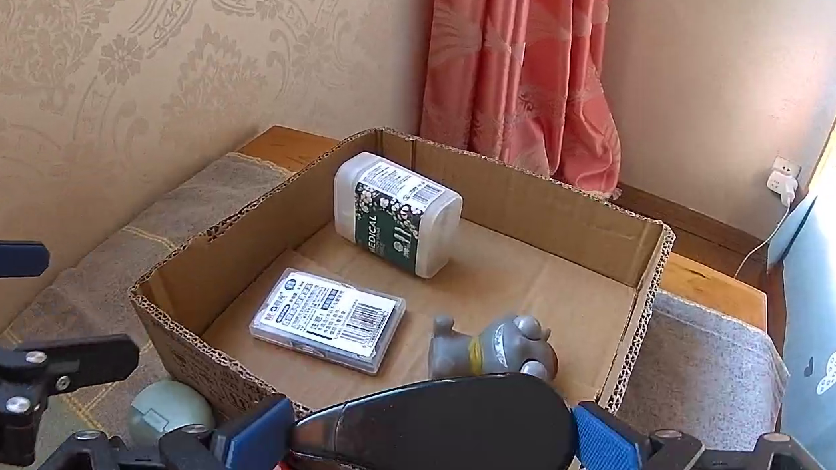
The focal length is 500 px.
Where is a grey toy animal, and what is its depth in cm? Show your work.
Location: (515, 342)
Edges: (430, 346), (553, 349)
Size in the image = √((553 - 430)² + (349 - 346)²) = 123 px
True size ≈ 6.7 cm
Depth = focal length × true size / size in the image = 500 × 6.7 / 123 = 27.2 cm
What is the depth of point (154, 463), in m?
0.08
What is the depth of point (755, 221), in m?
1.26
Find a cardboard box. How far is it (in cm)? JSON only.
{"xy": [544, 249], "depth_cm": 38.7}
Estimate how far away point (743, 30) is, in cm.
96.1
